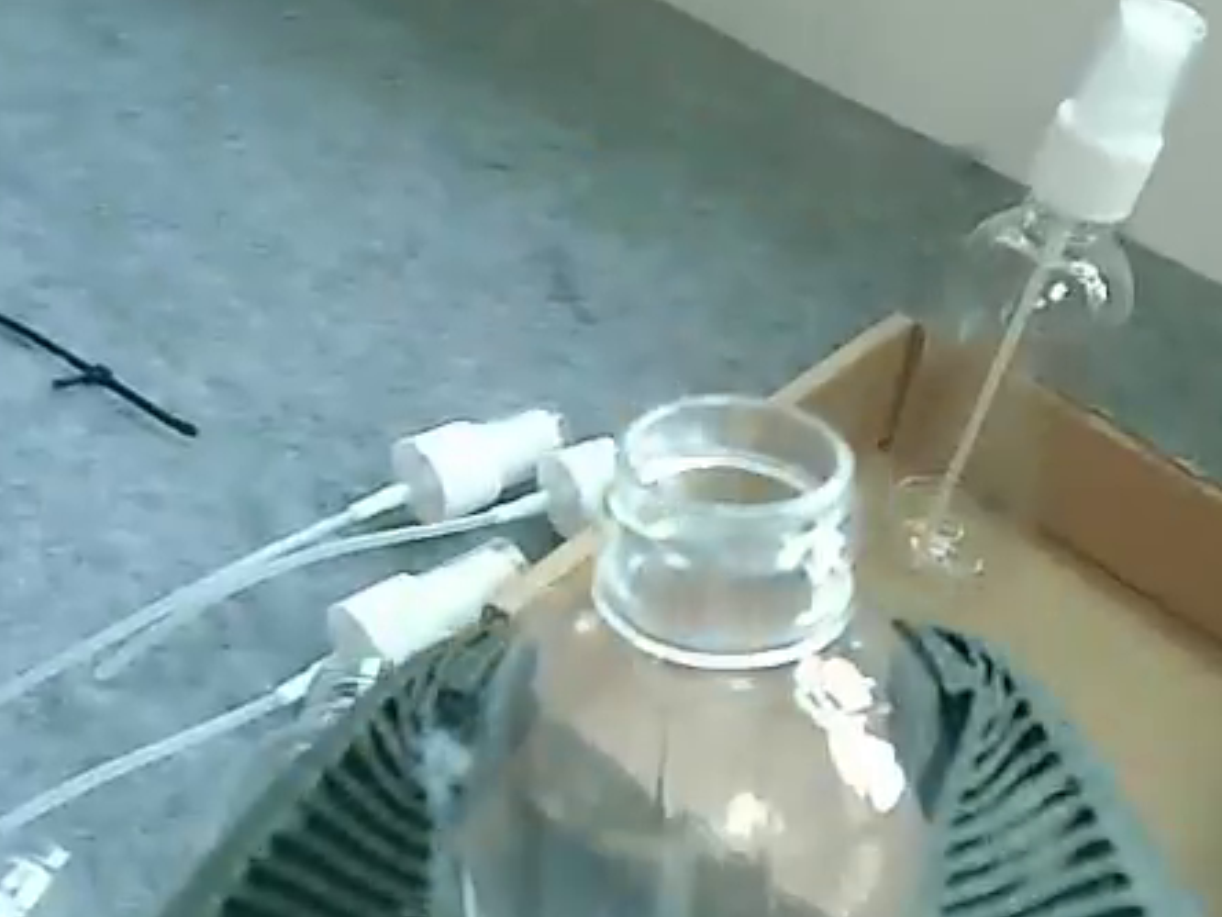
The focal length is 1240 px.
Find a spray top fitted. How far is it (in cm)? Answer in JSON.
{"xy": [1099, 150], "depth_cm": 24.2}
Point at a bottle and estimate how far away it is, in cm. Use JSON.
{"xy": [689, 838], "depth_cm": 9.6}
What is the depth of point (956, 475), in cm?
29.3
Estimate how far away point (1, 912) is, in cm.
21.6
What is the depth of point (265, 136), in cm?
41.4
